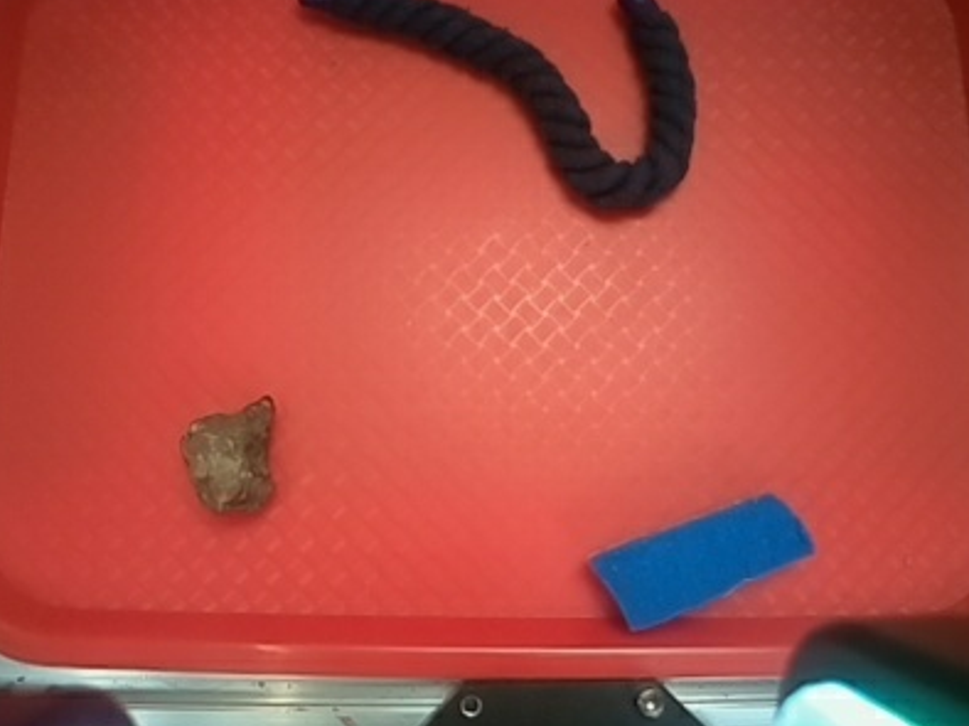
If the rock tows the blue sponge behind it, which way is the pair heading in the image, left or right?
Left.
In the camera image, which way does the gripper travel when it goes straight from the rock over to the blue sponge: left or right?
Right.
